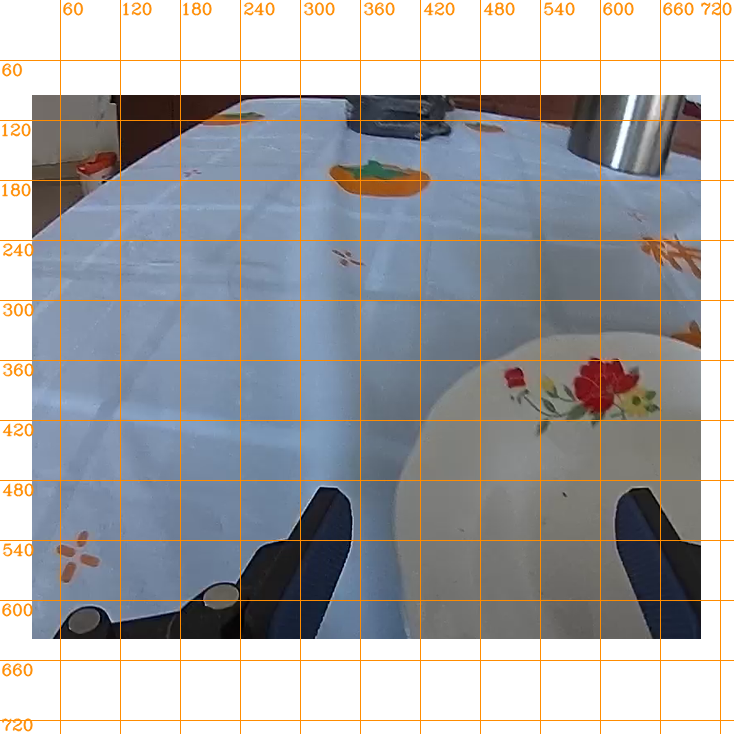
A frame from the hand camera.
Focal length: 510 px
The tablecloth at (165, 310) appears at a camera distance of 26.2 centimetres.
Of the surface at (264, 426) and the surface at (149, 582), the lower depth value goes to the surface at (149, 582).
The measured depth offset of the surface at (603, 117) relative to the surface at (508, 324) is 23.3 centimetres.
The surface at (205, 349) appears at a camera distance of 23.6 centimetres.
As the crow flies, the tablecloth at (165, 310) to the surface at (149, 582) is 15.8 centimetres.
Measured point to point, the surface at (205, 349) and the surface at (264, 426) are 6.1 centimetres apart.
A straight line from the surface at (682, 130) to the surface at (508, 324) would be 226.8 centimetres long.
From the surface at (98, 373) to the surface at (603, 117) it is 56.1 centimetres.
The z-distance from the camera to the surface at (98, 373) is 22.3 centimetres.
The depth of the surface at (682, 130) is 176.8 centimetres.
